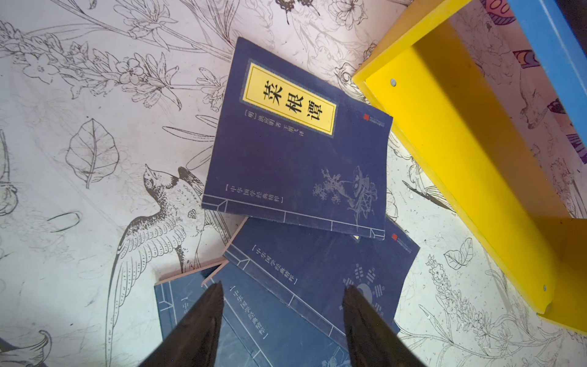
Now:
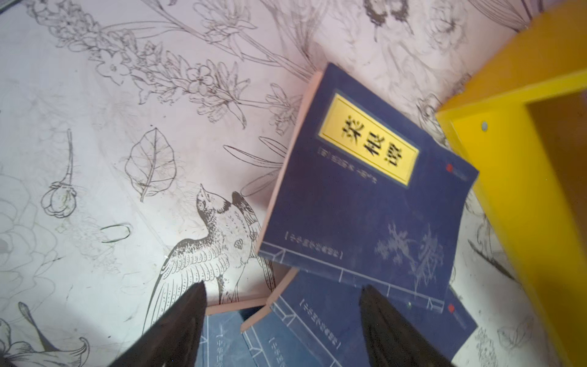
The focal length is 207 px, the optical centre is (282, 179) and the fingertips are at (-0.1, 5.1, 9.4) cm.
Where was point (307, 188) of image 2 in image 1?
[240, 146]
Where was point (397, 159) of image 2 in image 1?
[318, 114]
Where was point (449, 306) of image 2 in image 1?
[392, 236]
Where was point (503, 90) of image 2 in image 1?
[393, 41]
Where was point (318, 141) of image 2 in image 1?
[243, 105]
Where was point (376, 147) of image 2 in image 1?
[297, 105]
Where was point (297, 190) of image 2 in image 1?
[231, 148]
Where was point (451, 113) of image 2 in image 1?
[362, 73]
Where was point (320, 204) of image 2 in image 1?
[254, 158]
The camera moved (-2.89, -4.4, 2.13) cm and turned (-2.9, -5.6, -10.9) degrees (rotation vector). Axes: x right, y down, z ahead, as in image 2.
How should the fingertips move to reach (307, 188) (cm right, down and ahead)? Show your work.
Same point in image 1: (240, 146)
Lens distortion: small
Corrected for the turn = (240, 146) rotated by (2.9, 5.6, 10.9) degrees = (268, 130)
Shift in y = 130 - 188 = -58 px
Pixels from centre = 130 - 179 = -49 px
Depth = (focal length * move down - pixels from centre * move ahead) / shift = (207 * (-4.4) - (-49) * 2.13) / (-58) = (-910.8 - (-104.37)) / (-58) = -806.43 / (-58) = 13.9 cm
Right of the camera = (x - centre x) * depth / focal length = (307 - 282) * 13.9 / 207 = 1.7 cm
Down from the camera = (y - centre y) * depth / focal length = (188 - 179) * 13.9 / 207 = 0.6 cm
Offset = (right, down, depth) - fingertips = (1.7, 0.6, 13.9) - (-0.1, 5.1, 9.4) = (1.8, -4.5, 4.5) cm
Would closing now pinch that exact spot? no
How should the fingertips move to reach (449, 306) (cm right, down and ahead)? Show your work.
Same point in image 1: (392, 236)
Lens distortion: small
Corrected for the turn = (392, 236) rotated by (2.9, 5.6, 10.9) degrees = (405, 250)
Shift in y = 250 - 306 = -56 px
Pixels from centre = 250 - 179 = 71 px
Depth = (focal length * move down - pixels from centre * move ahead) / shift = (207 * (-4.4) - 71 * 2.13) / (-56) = (-910.8 - 151.23) / (-56) = -1062.03 / (-56) = 19.0 cm
Right of the camera ≈ 15.5 cm
Down from the camera ≈ 11.0 cm
Offset = (right, down, depth) - fingertips = (15.5, 11.0, 19.0) - (-0.1, 5.1, 9.4) = (15.6, 5.9, 9.6) cm
Would closing now pinch that exact spot? no
